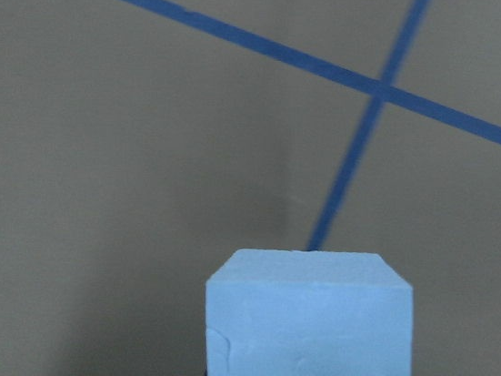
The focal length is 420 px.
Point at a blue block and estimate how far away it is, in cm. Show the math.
Location: (290, 312)
Edge pixels: (206, 312), (411, 312)
Apparent size = 411 - 206 = 205 px
Physical size ≈ 6.4 cm
Distance = focal length * physical size / apparent size = 420 * 6.4 / 205 = 13.1 cm
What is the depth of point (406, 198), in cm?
26.4
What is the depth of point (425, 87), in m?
0.265
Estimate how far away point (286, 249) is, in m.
0.264
